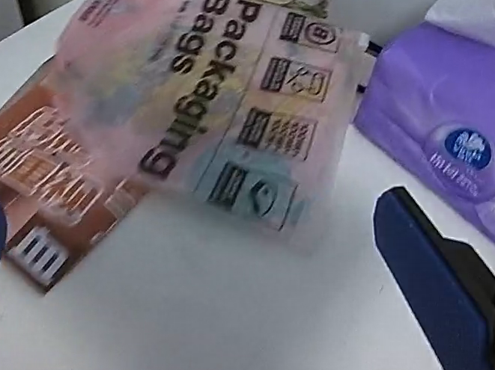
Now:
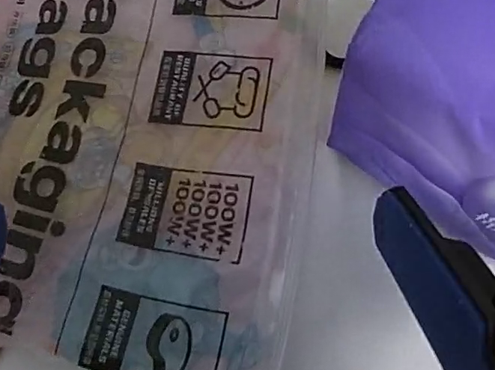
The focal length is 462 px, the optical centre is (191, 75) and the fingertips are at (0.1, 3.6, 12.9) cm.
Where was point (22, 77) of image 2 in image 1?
[179, 52]
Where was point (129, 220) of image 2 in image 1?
[245, 133]
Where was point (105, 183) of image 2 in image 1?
[232, 114]
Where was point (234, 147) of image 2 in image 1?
[307, 108]
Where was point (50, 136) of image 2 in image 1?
[198, 85]
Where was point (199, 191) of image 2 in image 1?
[286, 125]
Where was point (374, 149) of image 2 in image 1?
[380, 120]
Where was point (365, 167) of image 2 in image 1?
[371, 137]
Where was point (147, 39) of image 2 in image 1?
[262, 48]
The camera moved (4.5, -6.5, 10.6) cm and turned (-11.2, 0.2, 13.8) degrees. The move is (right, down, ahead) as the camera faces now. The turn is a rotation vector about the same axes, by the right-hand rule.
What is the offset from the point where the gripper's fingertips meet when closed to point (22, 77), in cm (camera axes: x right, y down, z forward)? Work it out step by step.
Match in image 1: (179, 52)
Lens distortion: small
With the camera's turn undone = (179, 52) rotated by (11.2, -0.2, -13.8) degrees = (161, -36)
Disparity in x = 161 − 22 = 139 px
Pixels from centre = 161 − 191 = -30 px
Depth = (focal length × move right − pixels from centre × move ahead) ÷ disparity = (462 × 4.5 − (-30) × 10.6) ÷ 139 = (2079 − (-318)) ÷ 139 = 2397 ÷ 139 = 17.2 cm
Right of the camera ≈ -6.6 cm
Down from the camera ≈ 0.1 cm
From the fingertips = (right, down, depth) − fingertips = (-6.6, 0.1, 17.2) − (0.1, 3.6, 12.9) = (-6.7, -3.5, 4.3) cm
Between the fingers? no
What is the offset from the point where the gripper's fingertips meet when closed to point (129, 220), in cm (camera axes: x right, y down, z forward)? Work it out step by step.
Match in image 1: (245, 133)
Lens distortion: small
With the camera's turn undone = (245, 133) rotated by (11.2, -0.2, -13.8) degrees = (245, 29)
Disparity in y = 29 − 220 = -191 px
Pixels from centre = 29 − 75 = -46 px
Depth = (focal length × move down − pixels from centre × move ahead) ÷ disparity = (462 × (-6.5) − (-46) × 10.6) ÷ (-191) = (-3003 − (-487.6)) ÷ (-191) = -2515.4 ÷ (-191) = 13.2 cm
Right of the camera ≈ -1.8 cm
Down from the camera ≈ 4.3 cm
From the fingertips = (right, down, depth) − fingertips = (-1.8, 4.3, 13.2) − (0.1, 3.6, 12.9) = (-1.9, 0.7, 0.3) cm
Between the fingers? yes
